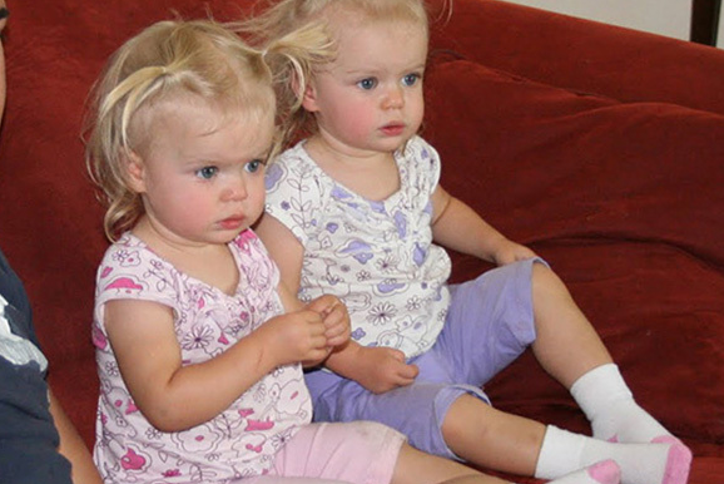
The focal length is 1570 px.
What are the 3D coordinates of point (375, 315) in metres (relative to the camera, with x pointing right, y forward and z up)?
(0.02, 2.01, -0.09)

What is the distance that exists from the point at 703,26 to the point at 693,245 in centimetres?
219

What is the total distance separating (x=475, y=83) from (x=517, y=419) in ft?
1.81

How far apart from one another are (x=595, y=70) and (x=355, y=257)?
22.0 inches

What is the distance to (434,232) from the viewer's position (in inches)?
85.0

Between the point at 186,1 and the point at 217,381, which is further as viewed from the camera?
the point at 186,1

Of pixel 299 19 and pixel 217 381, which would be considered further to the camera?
pixel 299 19

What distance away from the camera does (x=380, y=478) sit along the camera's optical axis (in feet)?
5.75

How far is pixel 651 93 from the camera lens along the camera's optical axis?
2297 mm

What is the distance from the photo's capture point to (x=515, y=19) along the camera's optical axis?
2.41 meters

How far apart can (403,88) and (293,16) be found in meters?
0.17

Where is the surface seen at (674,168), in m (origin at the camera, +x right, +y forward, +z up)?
(0.42, 2.14, 0.10)

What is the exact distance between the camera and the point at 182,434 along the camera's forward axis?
5.51 ft

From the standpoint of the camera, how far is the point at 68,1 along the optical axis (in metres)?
1.94

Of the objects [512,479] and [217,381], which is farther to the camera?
[512,479]

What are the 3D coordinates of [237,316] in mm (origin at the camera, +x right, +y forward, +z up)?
(-136, 1714, -81)

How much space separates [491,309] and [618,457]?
267mm

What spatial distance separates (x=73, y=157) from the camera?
182 cm

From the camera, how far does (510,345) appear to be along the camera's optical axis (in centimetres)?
203

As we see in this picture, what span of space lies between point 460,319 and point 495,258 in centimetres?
11

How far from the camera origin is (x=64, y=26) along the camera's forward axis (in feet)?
6.27
